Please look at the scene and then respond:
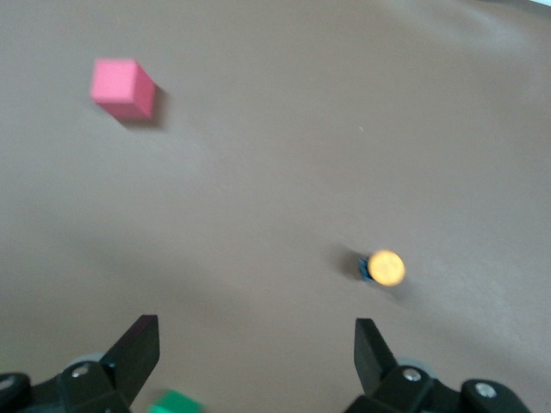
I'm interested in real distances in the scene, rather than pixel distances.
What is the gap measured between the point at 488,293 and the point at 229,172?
38.7cm

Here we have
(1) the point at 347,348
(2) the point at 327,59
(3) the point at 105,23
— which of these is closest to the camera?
(1) the point at 347,348

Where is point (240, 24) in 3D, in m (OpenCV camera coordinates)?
(-0.059, -0.290, 0.518)

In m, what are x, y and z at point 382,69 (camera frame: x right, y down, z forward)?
(0.154, -0.208, 0.490)

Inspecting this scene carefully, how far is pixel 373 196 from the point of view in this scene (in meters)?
0.46

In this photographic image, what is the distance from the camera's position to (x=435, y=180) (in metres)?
0.46

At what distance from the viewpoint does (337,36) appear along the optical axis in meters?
0.50

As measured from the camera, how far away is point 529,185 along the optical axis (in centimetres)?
45.0

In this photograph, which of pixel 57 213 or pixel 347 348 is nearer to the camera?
pixel 347 348

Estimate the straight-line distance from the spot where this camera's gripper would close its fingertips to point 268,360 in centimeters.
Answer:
31.1

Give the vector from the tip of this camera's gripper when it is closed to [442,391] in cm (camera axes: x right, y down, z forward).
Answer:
(6.1, -0.6, -6.1)

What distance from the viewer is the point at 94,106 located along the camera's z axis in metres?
0.52

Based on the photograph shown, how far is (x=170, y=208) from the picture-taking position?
483 mm

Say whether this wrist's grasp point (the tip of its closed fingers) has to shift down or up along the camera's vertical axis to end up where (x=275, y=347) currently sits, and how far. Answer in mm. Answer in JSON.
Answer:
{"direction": "down", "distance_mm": 121}

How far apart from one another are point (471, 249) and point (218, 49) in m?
0.47

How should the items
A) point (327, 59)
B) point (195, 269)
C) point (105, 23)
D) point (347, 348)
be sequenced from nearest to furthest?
1. point (347, 348)
2. point (195, 269)
3. point (327, 59)
4. point (105, 23)

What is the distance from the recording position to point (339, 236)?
460 mm

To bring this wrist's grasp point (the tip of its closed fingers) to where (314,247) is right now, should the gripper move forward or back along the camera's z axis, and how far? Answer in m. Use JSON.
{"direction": "forward", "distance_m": 0.296}

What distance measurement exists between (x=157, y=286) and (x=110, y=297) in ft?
0.23

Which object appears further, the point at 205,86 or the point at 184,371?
the point at 205,86

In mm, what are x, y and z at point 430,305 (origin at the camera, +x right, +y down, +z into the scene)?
(201, 126, 437)

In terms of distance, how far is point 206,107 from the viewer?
502 mm

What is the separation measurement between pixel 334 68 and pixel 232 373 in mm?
457

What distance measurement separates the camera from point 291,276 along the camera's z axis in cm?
45.7

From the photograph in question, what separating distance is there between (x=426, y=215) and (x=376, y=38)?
275mm

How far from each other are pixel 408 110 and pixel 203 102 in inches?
11.89

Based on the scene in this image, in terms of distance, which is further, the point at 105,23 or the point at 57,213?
the point at 105,23
